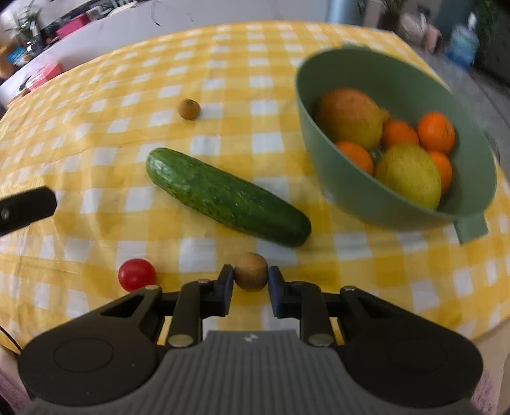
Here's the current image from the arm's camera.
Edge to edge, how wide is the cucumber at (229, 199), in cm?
3.4
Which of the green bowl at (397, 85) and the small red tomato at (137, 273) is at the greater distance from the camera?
green bowl
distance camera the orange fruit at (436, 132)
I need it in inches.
6.7
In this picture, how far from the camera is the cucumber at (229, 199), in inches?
6.4
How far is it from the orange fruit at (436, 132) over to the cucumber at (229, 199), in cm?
20.7
